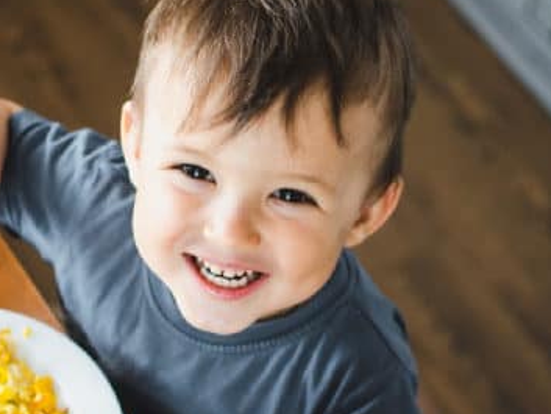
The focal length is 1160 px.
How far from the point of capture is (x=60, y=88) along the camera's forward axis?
2089mm

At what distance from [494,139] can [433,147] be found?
0.38 feet

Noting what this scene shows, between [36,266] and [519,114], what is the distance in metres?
0.94

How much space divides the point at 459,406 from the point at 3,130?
3.45 feet

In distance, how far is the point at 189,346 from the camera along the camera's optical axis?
0.99 metres

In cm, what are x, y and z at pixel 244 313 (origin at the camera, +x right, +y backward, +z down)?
(-2, -91, 8)

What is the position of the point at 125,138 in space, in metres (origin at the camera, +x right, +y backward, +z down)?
(-0.12, -0.93, -0.06)

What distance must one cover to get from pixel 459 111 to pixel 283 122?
54.8 inches

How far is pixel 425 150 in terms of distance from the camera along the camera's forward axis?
209 centimetres

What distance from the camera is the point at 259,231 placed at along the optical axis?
33.1 inches

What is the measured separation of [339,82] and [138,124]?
7.0 inches

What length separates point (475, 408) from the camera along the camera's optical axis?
1855mm

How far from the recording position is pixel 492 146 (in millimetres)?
2115

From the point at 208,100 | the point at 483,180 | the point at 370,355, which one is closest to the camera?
the point at 208,100

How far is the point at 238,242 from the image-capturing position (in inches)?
32.8

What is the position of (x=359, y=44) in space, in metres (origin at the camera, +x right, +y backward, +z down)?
(0.06, -0.82, -0.11)

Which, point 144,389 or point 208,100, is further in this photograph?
point 144,389

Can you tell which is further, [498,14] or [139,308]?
[498,14]

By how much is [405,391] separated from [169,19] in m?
0.37

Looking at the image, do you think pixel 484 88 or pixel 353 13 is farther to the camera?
pixel 484 88

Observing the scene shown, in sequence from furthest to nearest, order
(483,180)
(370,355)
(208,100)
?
(483,180), (370,355), (208,100)

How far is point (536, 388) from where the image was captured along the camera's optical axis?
6.16 feet

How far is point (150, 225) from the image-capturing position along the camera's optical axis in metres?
0.88
